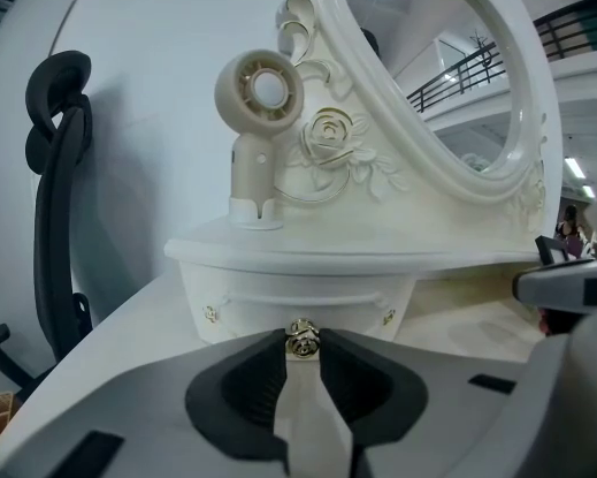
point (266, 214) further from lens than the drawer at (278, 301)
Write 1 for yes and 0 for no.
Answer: 1
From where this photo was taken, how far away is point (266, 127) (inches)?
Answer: Close to 4.9 inches.
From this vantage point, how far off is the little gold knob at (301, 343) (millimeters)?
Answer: It's about 107 millimeters away.
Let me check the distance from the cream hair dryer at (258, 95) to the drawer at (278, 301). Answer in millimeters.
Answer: Just about 154 millimeters.
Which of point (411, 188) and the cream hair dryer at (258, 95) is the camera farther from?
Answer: Point (411, 188) is farther.
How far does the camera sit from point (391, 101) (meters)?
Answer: Around 0.166 meters.
